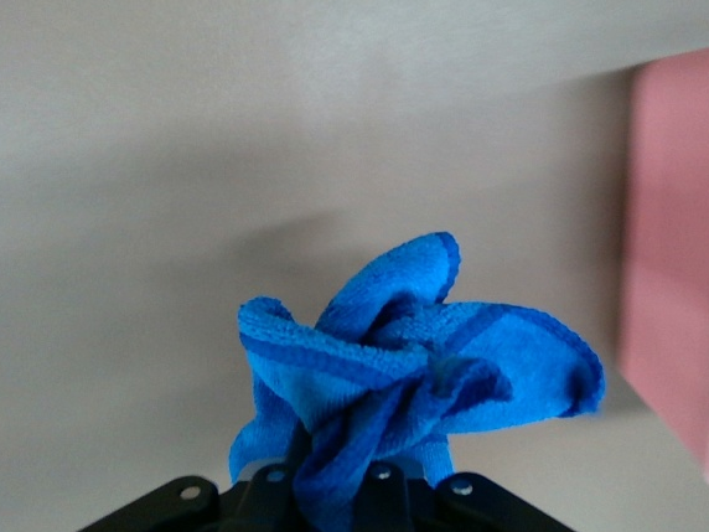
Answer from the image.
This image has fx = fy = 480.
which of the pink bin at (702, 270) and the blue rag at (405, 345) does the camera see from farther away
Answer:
the pink bin
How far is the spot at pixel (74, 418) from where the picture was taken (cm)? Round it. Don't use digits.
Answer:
thirty-one centimetres
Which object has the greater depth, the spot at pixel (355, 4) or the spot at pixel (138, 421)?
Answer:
the spot at pixel (138, 421)
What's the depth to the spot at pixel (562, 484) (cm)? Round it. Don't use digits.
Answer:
thirty-six centimetres
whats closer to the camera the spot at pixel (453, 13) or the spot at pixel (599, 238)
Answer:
the spot at pixel (453, 13)
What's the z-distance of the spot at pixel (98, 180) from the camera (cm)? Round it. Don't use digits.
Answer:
twenty-six centimetres
